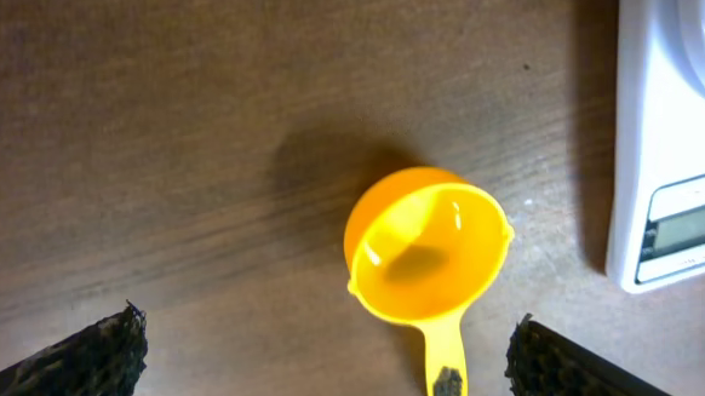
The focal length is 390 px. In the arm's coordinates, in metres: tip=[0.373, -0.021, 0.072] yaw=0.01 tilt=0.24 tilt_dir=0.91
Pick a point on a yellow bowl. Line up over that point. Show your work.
Yellow bowl: pixel (428, 234)
Spot straight below the gripper: (303, 225)
Error right in the image: about 0.056 m
Error up in the image: about -0.006 m
Image right, in the arm's axes = (cos(yaw), sin(yaw)) = (cos(0.01), sin(0.01)) = (1.000, 0.010)
Image up, in the arm's axes = (-sin(yaw), cos(yaw)) = (-0.010, 1.000)
Move = error right * image right + error up * image up = 0.056 * (1.000, 0.010) + (-0.006) * (-0.010, 1.000) = (0.056, -0.005) m
Target = tip + move = (0.373, -0.021) + (0.056, -0.005) = (0.429, -0.026) m
Distance to move = sqrt(0.056^2 + (-0.005)^2) = 0.056 m
Lined up to begin with (within 0.02 m)? 0.056 >= 0.02, so no
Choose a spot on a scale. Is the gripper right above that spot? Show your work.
Scale: pixel (665, 221)
Spot straight below the gripper: (303, 225)
Error right in the image: about 0.167 m
Error up in the image: about 0.000 m
Image right, in the arm's axes = (cos(yaw), sin(yaw)) = (cos(0.01), sin(0.01)) = (1.000, 0.010)
Image up, in the arm's axes = (-sin(yaw), cos(yaw)) = (-0.010, 1.000)
Move = error right * image right + error up * image up = 0.167 * (1.000, 0.010) + 0.000 * (-0.010, 1.000) = (0.167, 0.002) m
Target = tip + move = (0.373, -0.021) + (0.167, 0.002) = (0.540, -0.019) m
Distance to move = sqrt(0.167^2 + 0.002^2) = 0.167 m
Lined up (within 0.02 m)? 0.167 >= 0.02, so no
